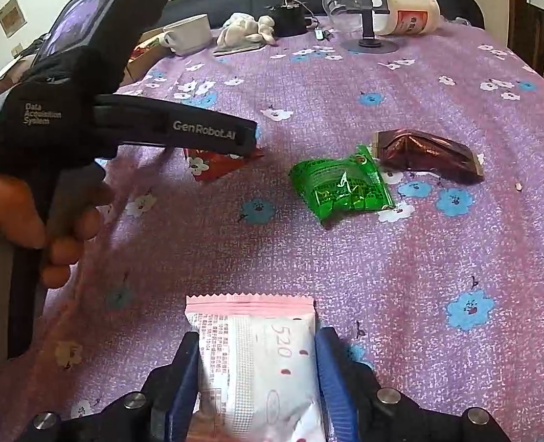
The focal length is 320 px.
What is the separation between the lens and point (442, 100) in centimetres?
24.6

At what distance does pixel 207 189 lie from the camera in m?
0.21

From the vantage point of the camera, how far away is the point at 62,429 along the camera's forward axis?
5.3cm

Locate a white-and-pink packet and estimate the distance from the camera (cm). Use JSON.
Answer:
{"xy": [258, 368], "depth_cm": 10.1}

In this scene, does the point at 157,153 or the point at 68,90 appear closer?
the point at 68,90

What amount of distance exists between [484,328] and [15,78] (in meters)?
1.71

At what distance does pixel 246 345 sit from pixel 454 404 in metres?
0.09

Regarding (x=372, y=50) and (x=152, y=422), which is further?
(x=372, y=50)

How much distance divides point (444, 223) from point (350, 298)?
0.07 meters

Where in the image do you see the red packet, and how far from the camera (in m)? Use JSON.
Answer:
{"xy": [217, 163], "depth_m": 0.217}

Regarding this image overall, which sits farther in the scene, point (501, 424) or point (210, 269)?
point (210, 269)

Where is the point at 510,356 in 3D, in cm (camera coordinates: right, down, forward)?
(10.2, 5.2, 9.5)

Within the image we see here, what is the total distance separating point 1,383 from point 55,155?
157 millimetres

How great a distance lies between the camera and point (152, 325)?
14.4 cm

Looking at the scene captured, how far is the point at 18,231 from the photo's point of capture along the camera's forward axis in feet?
0.30

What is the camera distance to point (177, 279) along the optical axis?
163 mm

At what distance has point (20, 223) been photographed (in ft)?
0.30

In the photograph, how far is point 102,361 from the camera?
132 millimetres

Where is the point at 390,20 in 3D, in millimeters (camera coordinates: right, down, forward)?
(179, -305, 377)
